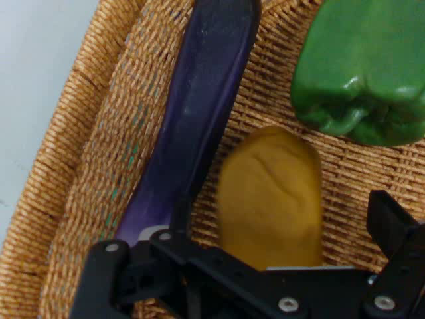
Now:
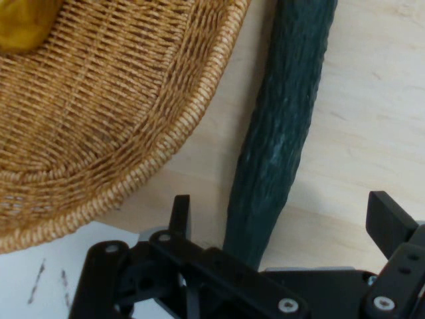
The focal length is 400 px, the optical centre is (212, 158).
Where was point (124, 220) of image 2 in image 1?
out of view
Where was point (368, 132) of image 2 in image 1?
out of view
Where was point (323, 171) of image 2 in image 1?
out of view
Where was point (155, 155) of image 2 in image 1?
out of view
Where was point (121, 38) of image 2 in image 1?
hidden
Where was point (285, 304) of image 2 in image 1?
on the gripper
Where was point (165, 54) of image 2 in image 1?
out of view
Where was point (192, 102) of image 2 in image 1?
out of view
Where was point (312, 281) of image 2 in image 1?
on the gripper
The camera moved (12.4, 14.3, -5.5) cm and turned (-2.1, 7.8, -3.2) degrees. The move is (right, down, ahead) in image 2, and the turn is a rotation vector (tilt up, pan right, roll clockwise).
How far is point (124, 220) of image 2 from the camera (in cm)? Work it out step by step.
In image 1: out of view, so can't triangulate
Depth by eye ≈ 26.0 cm
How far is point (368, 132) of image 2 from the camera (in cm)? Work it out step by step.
In image 1: out of view, so can't triangulate
Depth by eye ≈ 26.7 cm
